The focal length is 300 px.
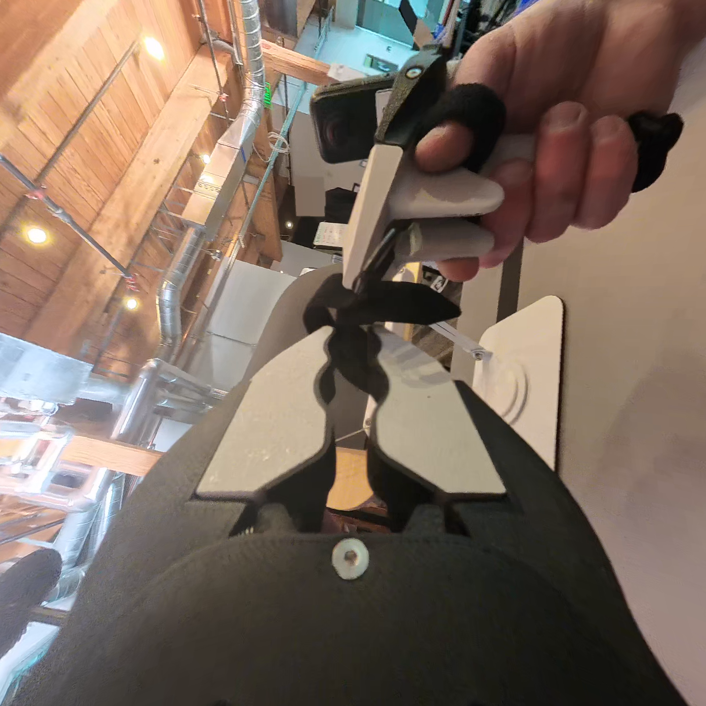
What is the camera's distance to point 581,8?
5.13 inches

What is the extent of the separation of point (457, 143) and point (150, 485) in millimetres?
155

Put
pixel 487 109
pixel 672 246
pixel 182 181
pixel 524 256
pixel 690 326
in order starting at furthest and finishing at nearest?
pixel 182 181 > pixel 524 256 > pixel 672 246 > pixel 690 326 > pixel 487 109

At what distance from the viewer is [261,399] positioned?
3.38 inches

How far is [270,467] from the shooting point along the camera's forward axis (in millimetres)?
67

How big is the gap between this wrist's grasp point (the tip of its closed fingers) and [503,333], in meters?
0.347

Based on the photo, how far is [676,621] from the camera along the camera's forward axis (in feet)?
0.556

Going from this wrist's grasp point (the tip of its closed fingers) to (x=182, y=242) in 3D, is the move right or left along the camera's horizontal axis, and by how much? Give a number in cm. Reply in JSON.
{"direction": "left", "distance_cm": 182.8}

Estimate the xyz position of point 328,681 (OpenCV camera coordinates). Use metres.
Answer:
(-0.003, 0.042, 0.038)

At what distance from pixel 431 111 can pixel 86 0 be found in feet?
10.831

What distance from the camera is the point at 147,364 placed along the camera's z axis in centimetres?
274.6

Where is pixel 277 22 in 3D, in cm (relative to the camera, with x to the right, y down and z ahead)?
(-90.5, -397.8, 356.7)

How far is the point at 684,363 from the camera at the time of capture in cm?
20.0

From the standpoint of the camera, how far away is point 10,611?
3.774 feet

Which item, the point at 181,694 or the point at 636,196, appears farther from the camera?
the point at 636,196

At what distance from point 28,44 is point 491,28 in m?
4.091

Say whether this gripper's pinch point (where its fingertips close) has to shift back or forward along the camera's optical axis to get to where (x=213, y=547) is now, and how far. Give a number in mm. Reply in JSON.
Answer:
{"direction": "back", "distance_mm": 92}

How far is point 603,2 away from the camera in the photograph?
13.2 cm

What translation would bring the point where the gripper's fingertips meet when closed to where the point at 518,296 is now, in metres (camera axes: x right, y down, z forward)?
(0.230, -0.068, 0.270)

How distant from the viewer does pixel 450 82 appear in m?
0.145

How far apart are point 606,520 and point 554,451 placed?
0.216 ft

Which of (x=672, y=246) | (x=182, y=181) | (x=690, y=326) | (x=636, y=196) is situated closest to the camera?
(x=690, y=326)

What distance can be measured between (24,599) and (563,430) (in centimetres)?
200.8

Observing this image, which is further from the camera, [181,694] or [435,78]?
[435,78]

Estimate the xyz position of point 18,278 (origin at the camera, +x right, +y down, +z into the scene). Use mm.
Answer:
(-2636, -587, 2337)

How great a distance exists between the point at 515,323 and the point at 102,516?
3.916m

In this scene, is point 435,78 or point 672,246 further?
point 672,246
